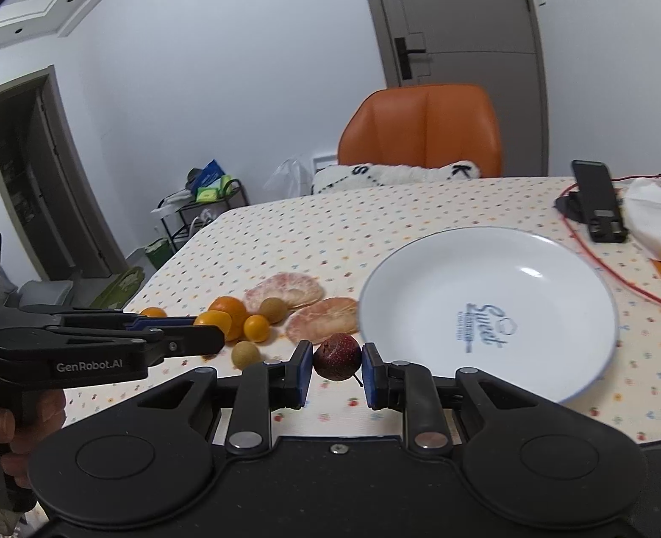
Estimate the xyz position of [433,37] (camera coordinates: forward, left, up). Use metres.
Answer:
(1.220, -0.506, 1.169)

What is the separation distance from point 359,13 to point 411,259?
1.611 metres

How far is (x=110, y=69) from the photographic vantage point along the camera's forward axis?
1575 mm

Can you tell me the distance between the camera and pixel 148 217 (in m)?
2.305

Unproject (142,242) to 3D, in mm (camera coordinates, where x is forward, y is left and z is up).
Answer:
(2483, 1694, 242)

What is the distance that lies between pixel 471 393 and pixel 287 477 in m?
0.052

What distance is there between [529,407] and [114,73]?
269.6 cm

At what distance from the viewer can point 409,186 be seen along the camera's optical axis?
1.721 ft

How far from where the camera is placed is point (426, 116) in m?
0.760

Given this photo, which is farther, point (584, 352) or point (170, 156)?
point (170, 156)

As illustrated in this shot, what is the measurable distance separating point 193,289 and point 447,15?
167.1 cm

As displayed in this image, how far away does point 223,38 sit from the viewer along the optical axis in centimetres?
141.4

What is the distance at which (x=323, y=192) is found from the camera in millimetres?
845

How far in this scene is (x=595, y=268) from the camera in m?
0.246

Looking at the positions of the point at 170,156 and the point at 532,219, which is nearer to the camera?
the point at 532,219

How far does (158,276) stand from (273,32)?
1.589 metres

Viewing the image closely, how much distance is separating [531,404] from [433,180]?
718 millimetres

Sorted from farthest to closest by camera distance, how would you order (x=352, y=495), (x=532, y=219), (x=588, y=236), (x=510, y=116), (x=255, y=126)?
(x=255, y=126) → (x=510, y=116) → (x=532, y=219) → (x=588, y=236) → (x=352, y=495)

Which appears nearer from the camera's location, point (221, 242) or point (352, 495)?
point (352, 495)

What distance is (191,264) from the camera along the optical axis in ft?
1.518

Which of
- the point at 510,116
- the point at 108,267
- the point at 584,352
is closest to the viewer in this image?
the point at 584,352

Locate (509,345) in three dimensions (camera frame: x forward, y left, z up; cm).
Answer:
(20.8, -13.5, -5.7)

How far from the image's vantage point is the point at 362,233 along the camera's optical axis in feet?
1.364
